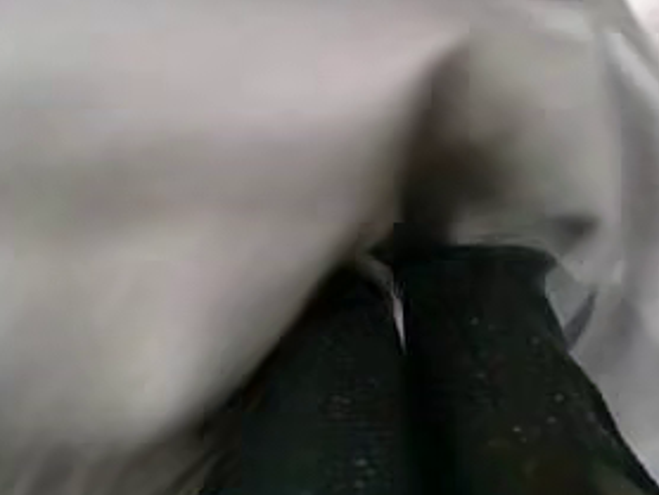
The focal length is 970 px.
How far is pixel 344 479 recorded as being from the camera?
6.0cm

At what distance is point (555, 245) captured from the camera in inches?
3.51

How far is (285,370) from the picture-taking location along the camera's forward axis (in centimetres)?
7.1

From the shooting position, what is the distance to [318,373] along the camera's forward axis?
0.227ft

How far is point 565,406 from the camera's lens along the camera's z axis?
0.216 feet

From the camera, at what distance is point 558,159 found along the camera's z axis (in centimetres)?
8.7

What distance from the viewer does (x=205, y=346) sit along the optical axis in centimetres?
6.9

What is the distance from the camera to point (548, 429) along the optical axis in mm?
63

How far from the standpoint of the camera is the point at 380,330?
2.89 inches
